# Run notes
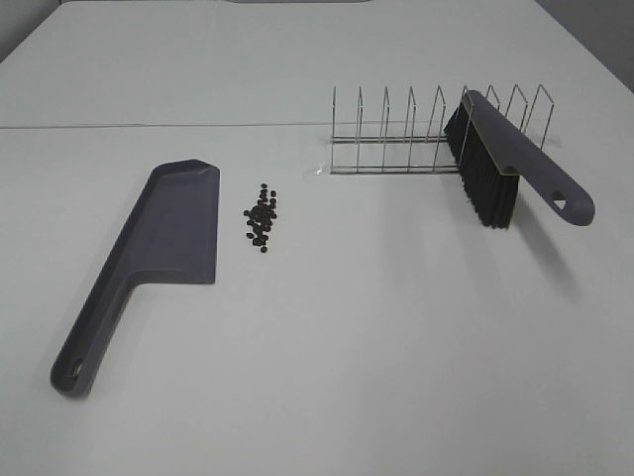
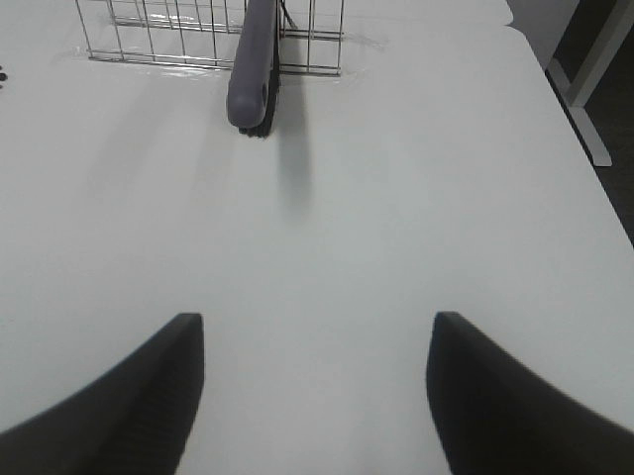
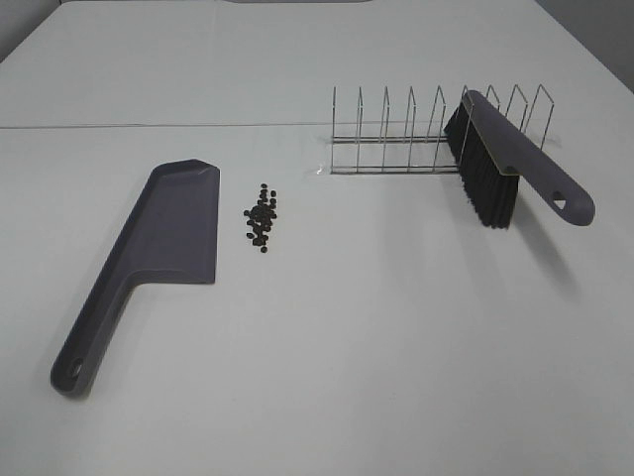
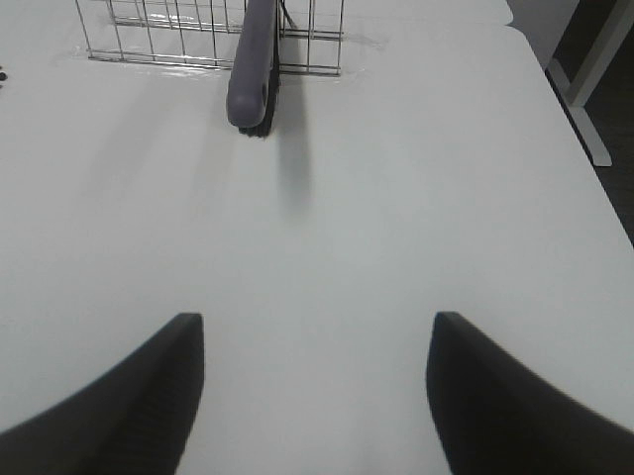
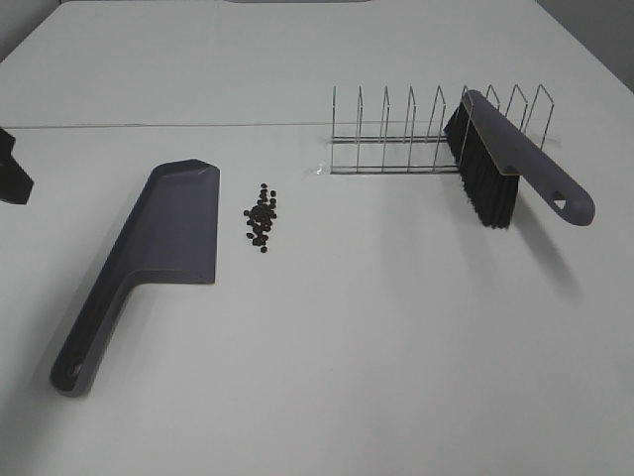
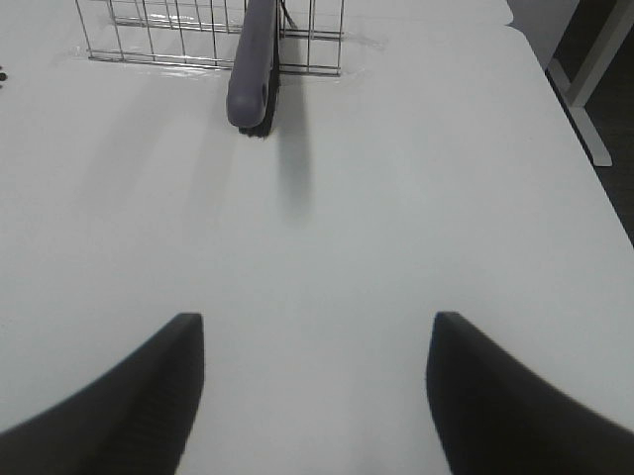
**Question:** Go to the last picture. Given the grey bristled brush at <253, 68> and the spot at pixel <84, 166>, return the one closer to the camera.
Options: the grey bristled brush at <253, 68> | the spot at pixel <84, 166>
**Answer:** the grey bristled brush at <253, 68>

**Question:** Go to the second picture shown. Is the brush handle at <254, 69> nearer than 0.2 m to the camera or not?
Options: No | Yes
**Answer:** No

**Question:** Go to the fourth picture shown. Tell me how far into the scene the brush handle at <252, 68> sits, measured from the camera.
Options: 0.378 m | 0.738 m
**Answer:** 0.378 m

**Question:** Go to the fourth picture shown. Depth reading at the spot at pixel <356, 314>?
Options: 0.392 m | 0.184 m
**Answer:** 0.392 m

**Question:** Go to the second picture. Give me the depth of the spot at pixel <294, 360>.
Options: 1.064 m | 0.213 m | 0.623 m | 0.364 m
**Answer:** 0.364 m

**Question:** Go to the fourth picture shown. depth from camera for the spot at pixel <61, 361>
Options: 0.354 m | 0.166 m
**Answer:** 0.354 m

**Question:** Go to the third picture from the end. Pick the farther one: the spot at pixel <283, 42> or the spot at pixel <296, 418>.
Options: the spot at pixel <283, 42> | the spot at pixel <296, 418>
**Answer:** the spot at pixel <283, 42>

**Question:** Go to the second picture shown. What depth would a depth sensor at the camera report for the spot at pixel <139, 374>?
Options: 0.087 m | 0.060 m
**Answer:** 0.087 m

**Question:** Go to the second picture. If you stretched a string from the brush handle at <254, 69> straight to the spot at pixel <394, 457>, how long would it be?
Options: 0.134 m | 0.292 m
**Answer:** 0.292 m

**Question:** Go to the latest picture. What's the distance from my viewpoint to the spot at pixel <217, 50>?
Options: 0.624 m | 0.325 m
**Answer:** 0.624 m

